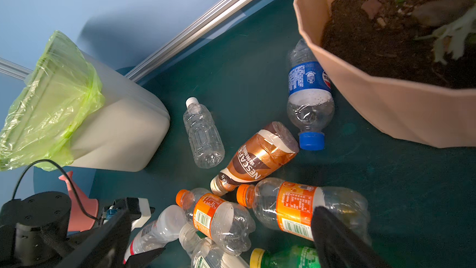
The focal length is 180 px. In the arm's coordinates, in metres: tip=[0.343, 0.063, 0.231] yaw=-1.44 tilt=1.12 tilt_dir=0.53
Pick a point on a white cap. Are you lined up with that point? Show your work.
White cap: at (192, 100)
Going straight down, the gripper lands at: (302, 221)
Gap right in the picture ≈ -0.200 m
Gap up in the picture ≈ 0.241 m
Picture right, in the arm's axes = (cos(yaw), sin(yaw)) = (cos(-1.44), sin(-1.44)) = (0.130, -0.991)
Picture up, in the arm's axes = (-sin(yaw), cos(yaw)) = (0.991, 0.130)
Move = gap right * picture right + gap up * picture up = -0.200 * (0.130, -0.991) + 0.241 * (0.991, 0.130) = (0.213, 0.230) m
Target = tip + move = (0.343, 0.063) + (0.213, 0.230) = (0.556, 0.293) m
Length of the move = sqrt(0.213^2 + 0.230^2) = 0.313 m
Lined up (within 0.02 m)? 0.313 >= 0.02, so no
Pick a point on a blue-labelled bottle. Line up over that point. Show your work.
Blue-labelled bottle: at (310, 100)
Going straight down, the gripper lands at: (302, 221)
Gap right in the picture ≈ 0.042 m
Gap up in the picture ≈ 0.136 m
Picture right, in the arm's axes = (cos(yaw), sin(yaw)) = (cos(-1.44), sin(-1.44)) = (0.130, -0.991)
Picture up, in the arm's axes = (-sin(yaw), cos(yaw)) = (0.991, 0.130)
Move = gap right * picture right + gap up * picture up = 0.042 * (0.130, -0.991) + 0.136 * (0.991, 0.130) = (0.140, -0.024) m
Target = tip + move = (0.343, 0.063) + (0.140, -0.024) = (0.483, 0.039) m
Length of the move = sqrt(0.140^2 + (-0.024)^2) = 0.142 m
Already lined up (within 0.02 m)? 0.142 >= 0.02, so no
